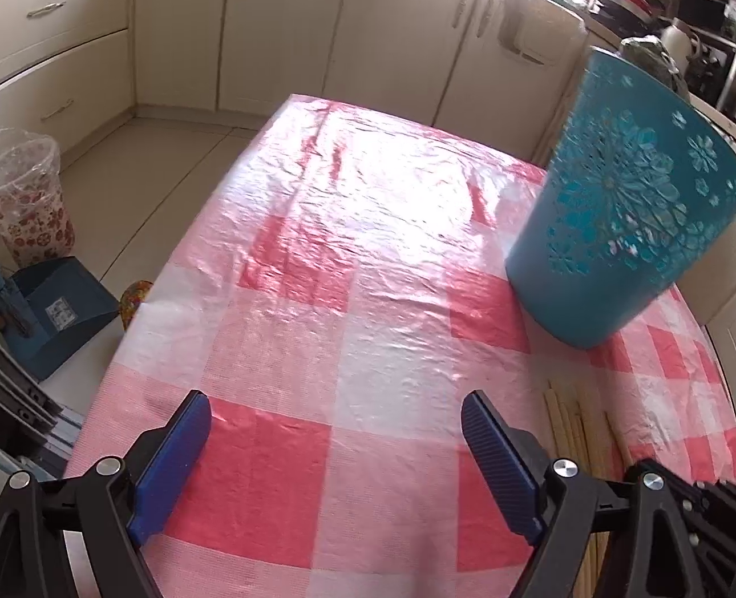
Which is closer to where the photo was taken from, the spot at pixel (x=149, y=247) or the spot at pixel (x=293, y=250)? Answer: The spot at pixel (x=293, y=250).
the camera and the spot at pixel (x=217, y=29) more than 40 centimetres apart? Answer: yes
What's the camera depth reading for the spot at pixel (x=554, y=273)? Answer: Approximately 18.2 centimetres.
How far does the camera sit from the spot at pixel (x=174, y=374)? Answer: Approximately 12.0 centimetres.
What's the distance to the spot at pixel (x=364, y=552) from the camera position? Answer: 10.0 centimetres, roughly.
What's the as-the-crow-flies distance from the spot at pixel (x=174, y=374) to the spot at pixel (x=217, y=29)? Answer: Somewhere around 117.8 centimetres.
